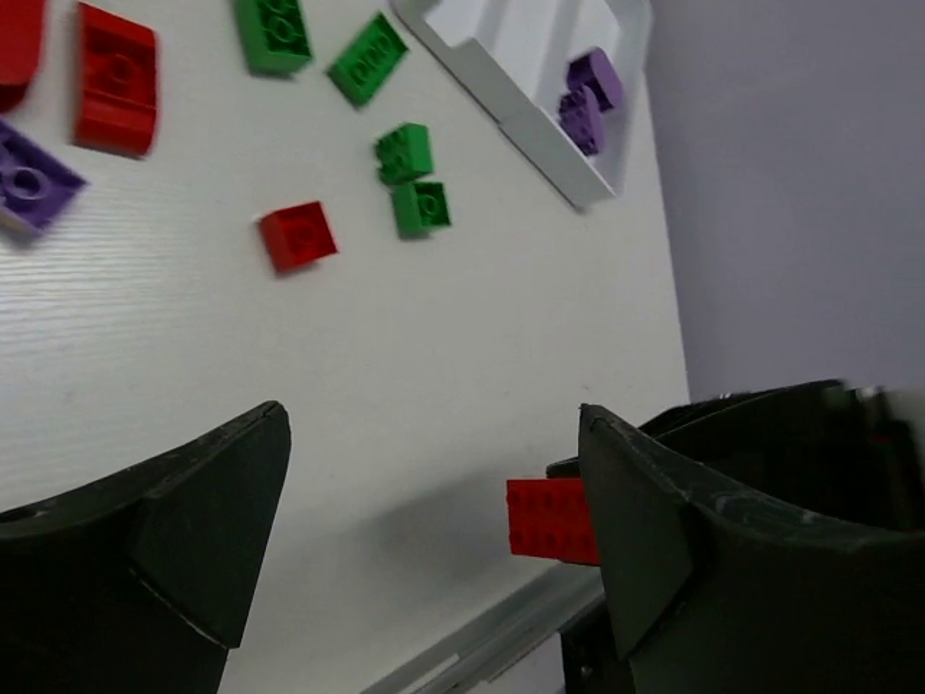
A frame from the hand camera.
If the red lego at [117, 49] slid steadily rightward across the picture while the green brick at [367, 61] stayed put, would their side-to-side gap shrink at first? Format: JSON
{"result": "yes"}
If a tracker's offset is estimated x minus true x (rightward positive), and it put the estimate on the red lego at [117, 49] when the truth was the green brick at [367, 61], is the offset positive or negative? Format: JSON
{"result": "negative"}
